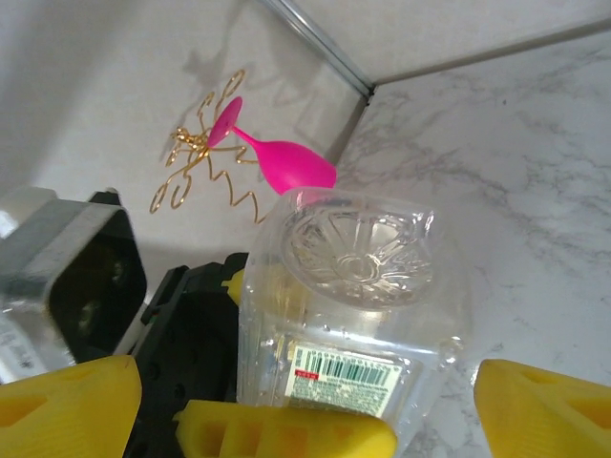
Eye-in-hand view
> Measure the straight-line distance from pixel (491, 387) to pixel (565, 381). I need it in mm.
15 millimeters
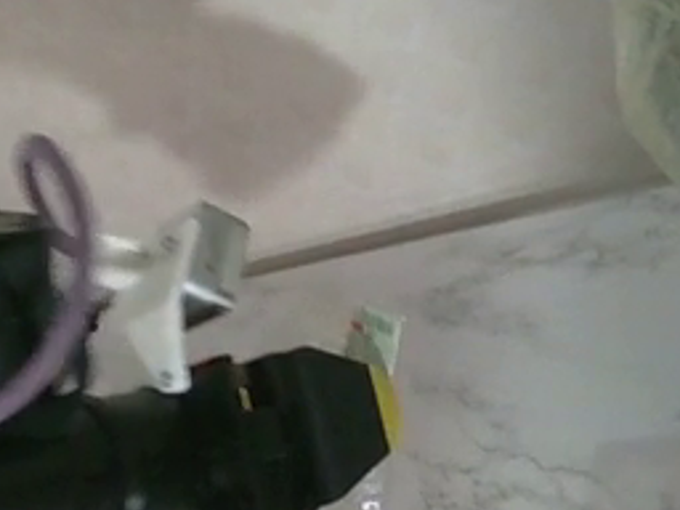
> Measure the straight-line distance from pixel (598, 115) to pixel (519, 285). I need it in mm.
112 millimeters
